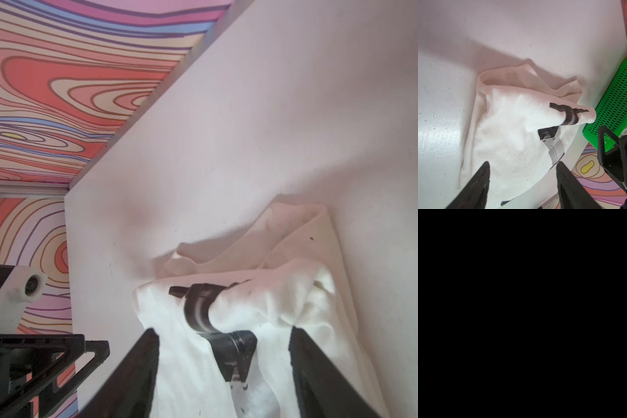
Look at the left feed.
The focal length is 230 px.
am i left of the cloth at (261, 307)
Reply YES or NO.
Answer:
YES
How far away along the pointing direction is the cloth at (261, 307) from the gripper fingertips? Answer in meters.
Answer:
0.036
